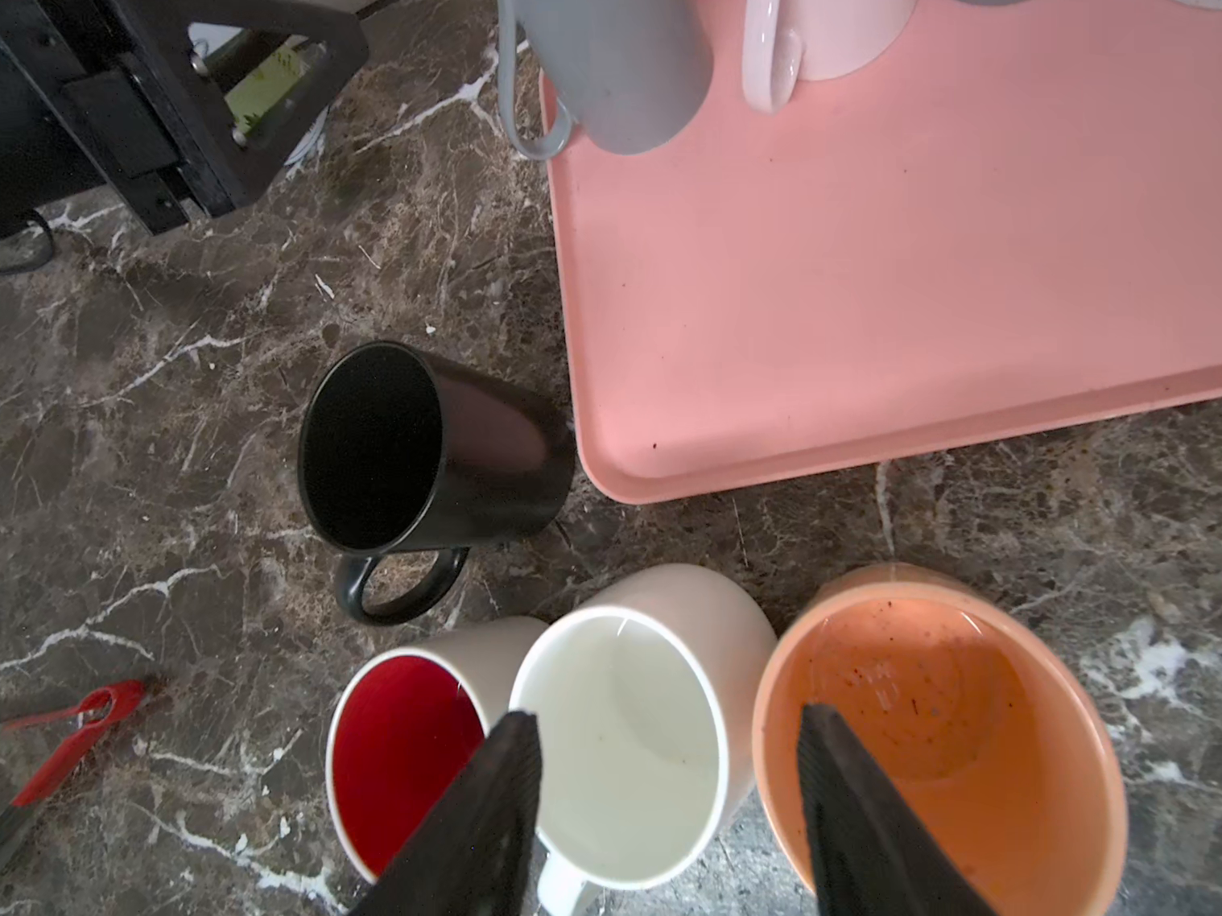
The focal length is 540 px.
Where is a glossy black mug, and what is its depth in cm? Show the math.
Location: (447, 421)
Opposite edges: (342, 357), (476, 544)
Apparent span = sqrt((476 - 342)^2 + (544 - 357)^2) = 230 px
True span ≈ 9.3 cm
Distance = focal length * true span / apparent span = 540 * 9.3 / 230 = 21.8 cm
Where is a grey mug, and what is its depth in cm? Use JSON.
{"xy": [603, 12], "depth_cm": 22.8}
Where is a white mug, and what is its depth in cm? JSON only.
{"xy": [635, 682], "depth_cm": 26.0}
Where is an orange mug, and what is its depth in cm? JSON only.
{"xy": [957, 699], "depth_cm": 21.1}
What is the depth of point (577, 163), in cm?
31.4
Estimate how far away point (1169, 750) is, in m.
0.195
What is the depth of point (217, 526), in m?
0.382
